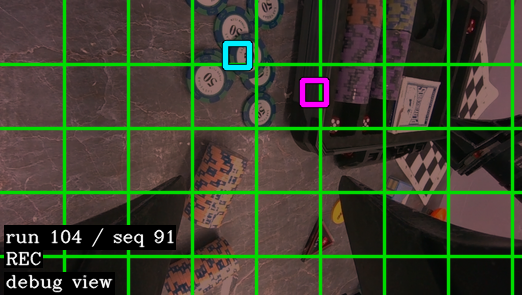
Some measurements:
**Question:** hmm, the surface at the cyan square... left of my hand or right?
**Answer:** Left.

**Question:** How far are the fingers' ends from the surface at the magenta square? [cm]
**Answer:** ~13.4 cm.

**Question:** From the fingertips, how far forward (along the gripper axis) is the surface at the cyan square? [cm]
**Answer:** ~13.2 cm.

